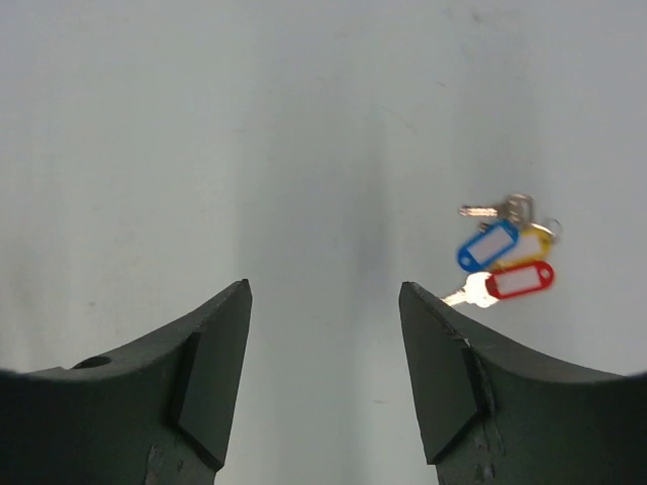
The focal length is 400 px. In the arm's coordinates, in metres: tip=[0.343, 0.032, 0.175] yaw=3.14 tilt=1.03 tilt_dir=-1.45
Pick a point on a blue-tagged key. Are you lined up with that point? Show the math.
Blue-tagged key: pixel (499, 237)
Going straight down, the gripper lands at: (369, 292)
Offset right in the image ≈ 0.099 m
Offset up in the image ≈ 0.040 m
Image right, in the arm's axes = (cos(yaw), sin(yaw)) = (cos(3.14), sin(3.14)) = (-1.000, 0.002)
Image up, in the arm's axes = (-sin(yaw), cos(yaw)) = (-0.002, -1.000)
Move = offset right × image right + offset up × image up = 0.099 × (-1.000, 0.002) + 0.040 × (-0.002, -1.000) = (-0.099, -0.040) m
Target = tip + move = (0.343, 0.032) + (-0.099, -0.040) = (0.244, -0.008) m
Distance to move = √((-0.099)² + (-0.040)²) = 0.107 m
Lined up (within 0.02 m)? 0.107 ≥ 0.02, so no
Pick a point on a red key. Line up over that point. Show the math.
Red key: pixel (520, 280)
Going straight down, the gripper lands at: (369, 292)
Offset right in the image ≈ 0.113 m
Offset up in the image ≈ 0.008 m
Image right, in the arm's axes = (cos(yaw), sin(yaw)) = (cos(3.14), sin(3.14)) = (-1.000, 0.002)
Image up, in the arm's axes = (-sin(yaw), cos(yaw)) = (-0.002, -1.000)
Move = offset right × image right + offset up × image up = 0.113 × (-1.000, 0.002) + 0.008 × (-0.002, -1.000) = (-0.113, -0.008) m
Target = tip + move = (0.343, 0.032) + (-0.113, -0.008) = (0.230, 0.024) m
Distance to move = √((-0.113)² + (-0.008)²) = 0.113 m
Lined up before the move (within 0.02 m)? 0.113 ≥ 0.02, so no
